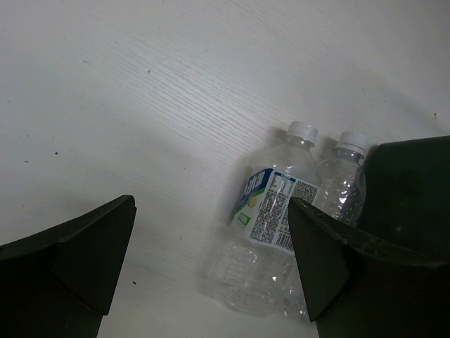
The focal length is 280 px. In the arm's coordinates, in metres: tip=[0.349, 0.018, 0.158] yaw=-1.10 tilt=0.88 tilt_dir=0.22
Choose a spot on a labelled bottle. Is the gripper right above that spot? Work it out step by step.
Labelled bottle: pixel (271, 222)
Going straight down, the gripper lands at: (174, 181)
Error right in the image: about 0.082 m
Error up in the image: about -0.034 m
Image right, in the arm's axes = (cos(yaw), sin(yaw)) = (cos(-1.10), sin(-1.10)) = (0.454, -0.891)
Image up, in the arm's axes = (-sin(yaw), cos(yaw)) = (0.891, 0.454)
Move = error right * image right + error up * image up = 0.082 * (0.454, -0.891) + (-0.034) * (0.891, 0.454) = (0.007, -0.088) m
Target = tip + move = (0.349, 0.018) + (0.007, -0.088) = (0.356, -0.070) m
Length of the move = sqrt(0.007^2 + (-0.088)^2) = 0.088 m
Lined up (within 0.02 m)? 0.088 >= 0.02, so no
